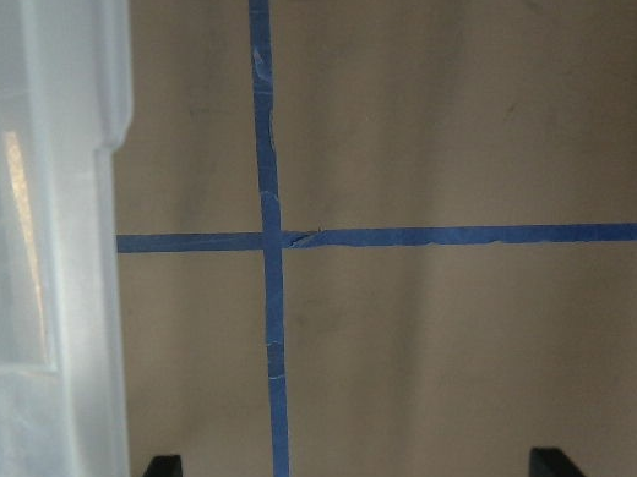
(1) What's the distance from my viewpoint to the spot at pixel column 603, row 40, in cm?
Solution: About 28 cm
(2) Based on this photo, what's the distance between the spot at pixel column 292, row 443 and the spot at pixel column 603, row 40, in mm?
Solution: About 280 mm
